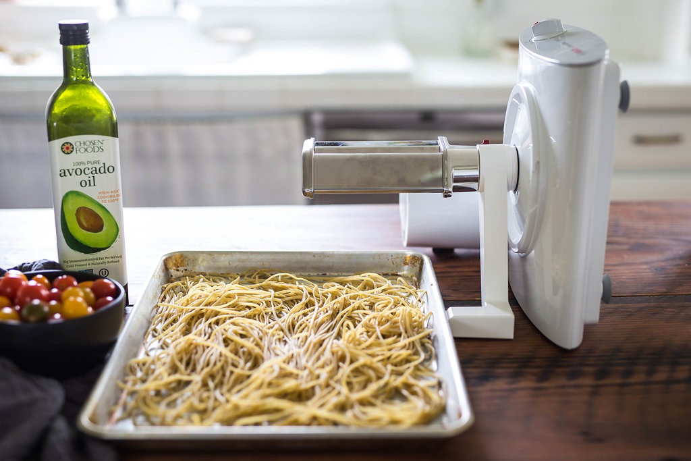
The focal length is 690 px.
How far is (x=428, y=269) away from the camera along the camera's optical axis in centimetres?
96

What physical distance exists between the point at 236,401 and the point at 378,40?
208 centimetres

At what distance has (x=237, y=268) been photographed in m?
1.01

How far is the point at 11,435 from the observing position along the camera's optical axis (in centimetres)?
62

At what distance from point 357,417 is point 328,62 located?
170 cm

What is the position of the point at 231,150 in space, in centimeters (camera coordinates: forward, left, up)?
(204, 34, 24)

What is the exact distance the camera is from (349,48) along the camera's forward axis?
243cm

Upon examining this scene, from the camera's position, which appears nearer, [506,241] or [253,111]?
[506,241]

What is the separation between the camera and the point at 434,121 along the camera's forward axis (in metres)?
2.02

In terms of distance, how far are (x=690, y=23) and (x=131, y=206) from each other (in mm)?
1994

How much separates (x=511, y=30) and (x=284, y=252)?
1891mm

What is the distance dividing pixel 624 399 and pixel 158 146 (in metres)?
1.60

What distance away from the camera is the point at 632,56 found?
2607 mm

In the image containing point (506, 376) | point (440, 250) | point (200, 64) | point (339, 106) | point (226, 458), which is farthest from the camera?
point (200, 64)

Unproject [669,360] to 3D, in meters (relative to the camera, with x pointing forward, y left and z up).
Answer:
(0.80, -0.38, -0.15)

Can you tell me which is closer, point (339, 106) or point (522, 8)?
point (339, 106)

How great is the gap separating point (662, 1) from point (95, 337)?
253 cm

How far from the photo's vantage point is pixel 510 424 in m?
0.68

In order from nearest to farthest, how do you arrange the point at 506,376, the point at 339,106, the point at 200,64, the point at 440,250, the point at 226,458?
1. the point at 226,458
2. the point at 506,376
3. the point at 440,250
4. the point at 339,106
5. the point at 200,64

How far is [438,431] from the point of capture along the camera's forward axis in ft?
2.00

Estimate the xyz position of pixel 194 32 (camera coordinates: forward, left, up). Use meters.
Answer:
(2.53, 0.55, 0.73)

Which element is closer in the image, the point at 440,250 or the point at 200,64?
the point at 440,250

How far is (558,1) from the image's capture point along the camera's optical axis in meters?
2.58
